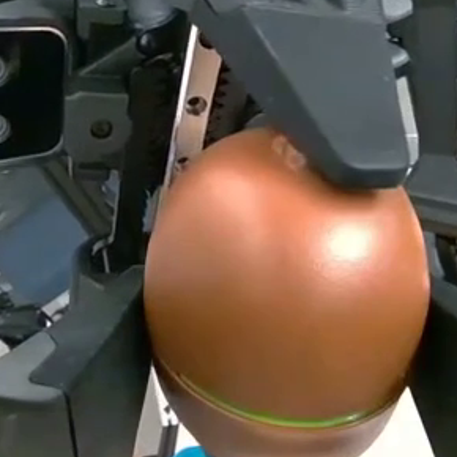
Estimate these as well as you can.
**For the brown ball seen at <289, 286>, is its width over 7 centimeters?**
No.

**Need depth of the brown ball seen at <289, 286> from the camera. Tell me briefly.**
7 centimeters, roughly.

